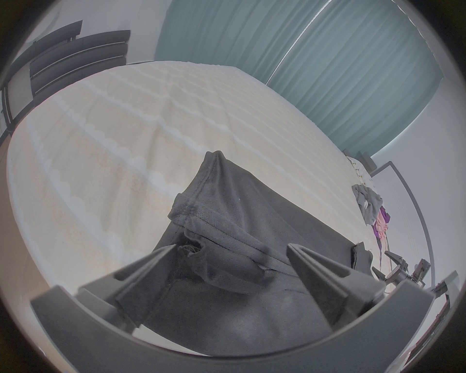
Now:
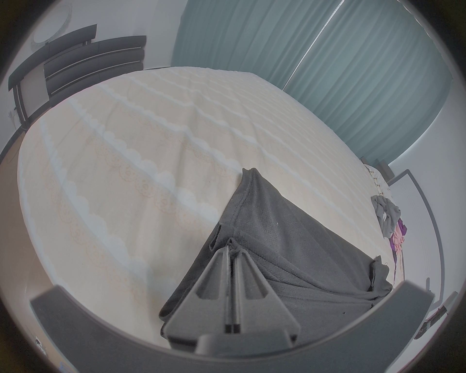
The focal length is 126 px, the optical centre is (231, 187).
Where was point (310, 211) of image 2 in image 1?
[282, 194]
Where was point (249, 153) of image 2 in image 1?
[220, 139]
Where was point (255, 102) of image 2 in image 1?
[233, 94]
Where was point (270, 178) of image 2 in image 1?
[241, 162]
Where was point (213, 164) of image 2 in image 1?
[183, 149]
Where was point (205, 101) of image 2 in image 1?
[182, 93]
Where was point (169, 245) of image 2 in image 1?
[138, 220]
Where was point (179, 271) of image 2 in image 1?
[148, 244]
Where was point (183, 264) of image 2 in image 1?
[151, 237]
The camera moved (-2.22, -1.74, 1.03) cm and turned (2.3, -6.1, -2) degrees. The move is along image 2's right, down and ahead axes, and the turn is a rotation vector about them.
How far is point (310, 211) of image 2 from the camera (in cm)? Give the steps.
Match in image 1: (282, 194)
Lens distortion: too large to triangulate
Depth ≈ 18.7 cm
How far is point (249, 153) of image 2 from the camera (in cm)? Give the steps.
Match in image 1: (220, 139)
Lens distortion: small
Corrected for the turn = (220, 139) rotated by (-2.3, 6.1, 2) degrees = (235, 145)
Shift in x = 235 − 249 = -14 px
Pixels from centre = 235 − 231 = 4 px
Depth = (focal length × move right − pixels from centre × move ahead) ÷ shift = (126 × (-2.22) − 4 × 1.03) ÷ (-14) = (-279.72 − 4.12) ÷ (-14) = -283.84 ÷ (-14) = 20.3 cm
